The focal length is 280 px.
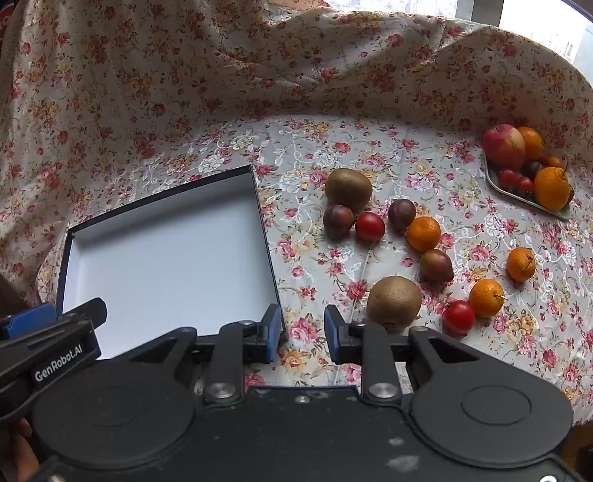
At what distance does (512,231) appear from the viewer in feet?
0.98

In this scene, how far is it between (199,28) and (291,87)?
0.642ft

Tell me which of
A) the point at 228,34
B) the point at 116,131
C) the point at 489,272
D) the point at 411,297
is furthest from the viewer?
the point at 116,131

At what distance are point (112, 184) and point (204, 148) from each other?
0.633 ft

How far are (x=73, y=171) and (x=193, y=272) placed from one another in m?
0.36

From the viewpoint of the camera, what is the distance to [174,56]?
1.205 feet

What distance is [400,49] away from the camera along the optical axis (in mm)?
336

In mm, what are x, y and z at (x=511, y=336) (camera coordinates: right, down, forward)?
(231, 104, 234)

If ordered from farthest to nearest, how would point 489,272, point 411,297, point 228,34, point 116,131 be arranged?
point 116,131
point 228,34
point 489,272
point 411,297

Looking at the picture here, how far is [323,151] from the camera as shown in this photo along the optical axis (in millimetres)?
390

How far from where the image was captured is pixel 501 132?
31.0 centimetres

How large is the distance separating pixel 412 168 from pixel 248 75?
312 mm

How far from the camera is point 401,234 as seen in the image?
311mm

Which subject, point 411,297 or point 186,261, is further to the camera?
point 186,261

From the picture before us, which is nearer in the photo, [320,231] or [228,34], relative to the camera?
[320,231]

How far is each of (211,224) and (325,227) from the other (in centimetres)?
14.3

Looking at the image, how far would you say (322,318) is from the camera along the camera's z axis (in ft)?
0.89

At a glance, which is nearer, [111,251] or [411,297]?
[411,297]

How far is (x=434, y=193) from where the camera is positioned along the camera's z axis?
1.106 ft

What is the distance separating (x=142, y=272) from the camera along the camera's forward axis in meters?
0.31

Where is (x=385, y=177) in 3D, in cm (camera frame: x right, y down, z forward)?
(10.9, -8.8, 35.7)

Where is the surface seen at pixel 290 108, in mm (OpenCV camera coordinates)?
(-25, -242, 455)

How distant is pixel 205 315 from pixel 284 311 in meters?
0.09
